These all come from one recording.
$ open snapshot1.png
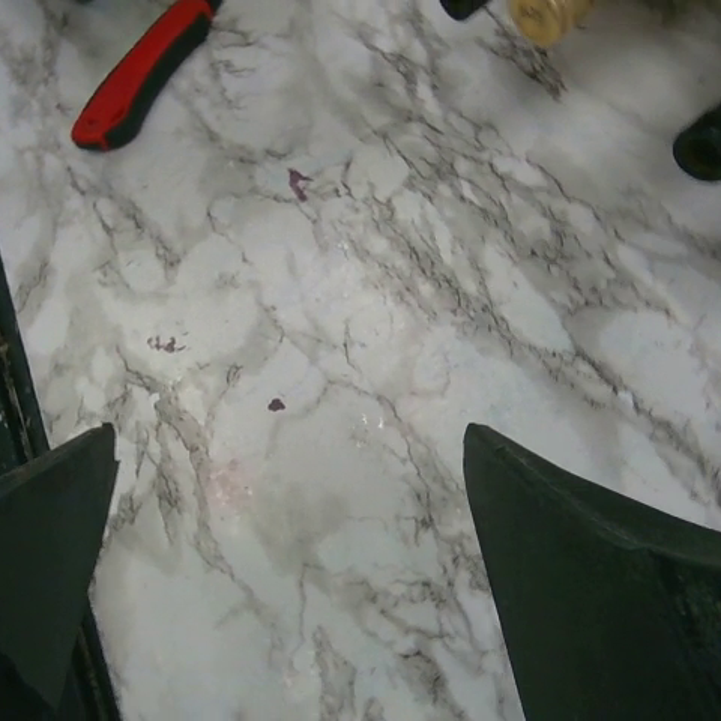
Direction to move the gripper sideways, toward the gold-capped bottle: right.
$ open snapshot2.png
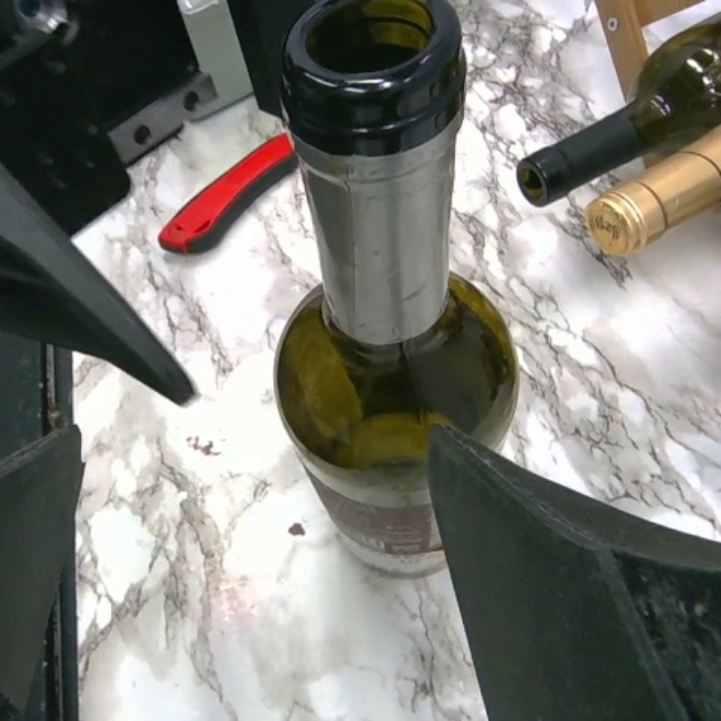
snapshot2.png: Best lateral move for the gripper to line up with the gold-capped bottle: right.
